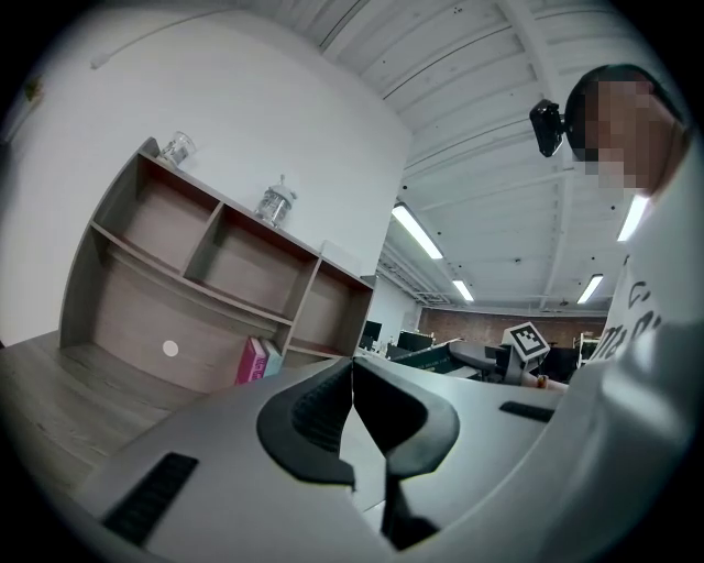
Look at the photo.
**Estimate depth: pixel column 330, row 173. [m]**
About 0.674 m.

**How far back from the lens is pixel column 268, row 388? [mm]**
Looks like 66 mm.

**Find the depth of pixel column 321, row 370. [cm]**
Looks like 9.2 cm.

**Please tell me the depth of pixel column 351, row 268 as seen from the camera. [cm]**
Approximately 69.4 cm.

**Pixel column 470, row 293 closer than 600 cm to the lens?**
yes

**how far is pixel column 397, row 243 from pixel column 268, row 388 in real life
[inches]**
~132.7 in

